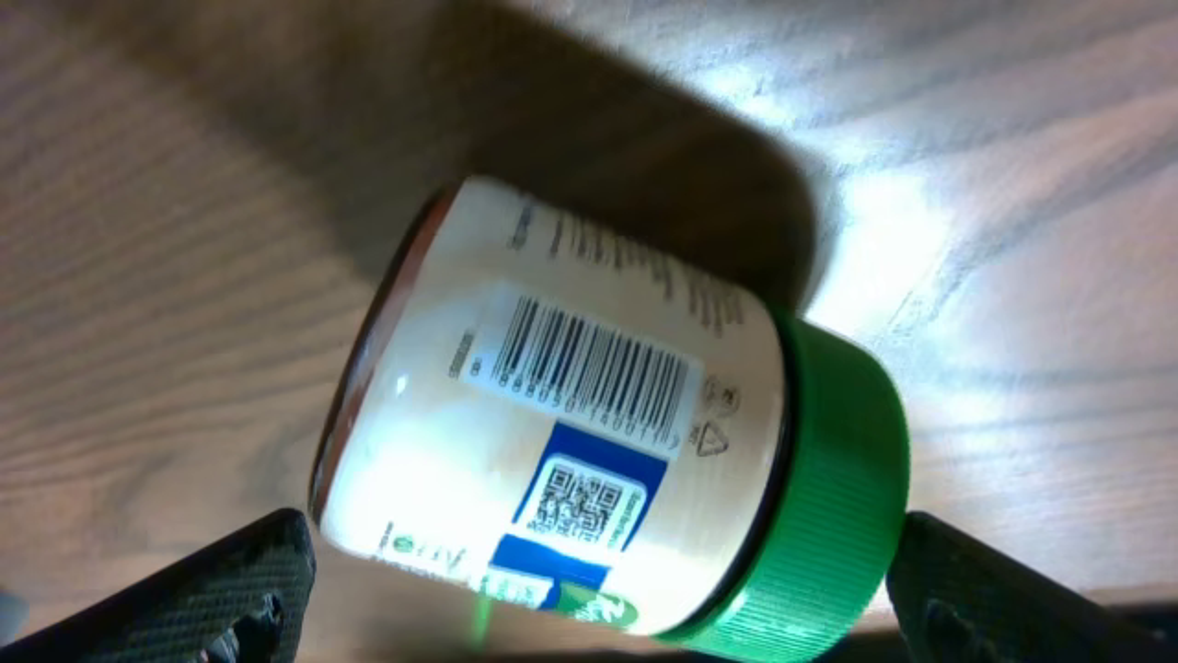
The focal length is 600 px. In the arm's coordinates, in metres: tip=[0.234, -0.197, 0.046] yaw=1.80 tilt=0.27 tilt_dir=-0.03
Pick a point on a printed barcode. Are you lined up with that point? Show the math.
Printed barcode: at (586, 371)
Going straight down, the gripper lands at: (588, 543)
Offset right in the picture ≈ -0.001 m
Offset up in the picture ≈ 0.030 m
Picture right, in the arm's axes = (cos(yaw), sin(yaw)) = (cos(1.80), sin(1.80)) = (-0.227, 0.974)
Picture up, in the arm's axes = (-sin(yaw), cos(yaw)) = (-0.974, -0.227)
Move = offset right * picture right + offset up * picture up = -0.001 * (-0.227, 0.974) + 0.030 * (-0.974, -0.227) = (-0.029, -0.008) m
Goal = tip + move = (0.234, -0.197) + (-0.029, -0.008) = (0.205, -0.205) m
Length of the move = sqrt((-0.029)^2 + (-0.008)^2) = 0.030 m
Lined up (within 0.02 m)? 0.030 >= 0.02, so no
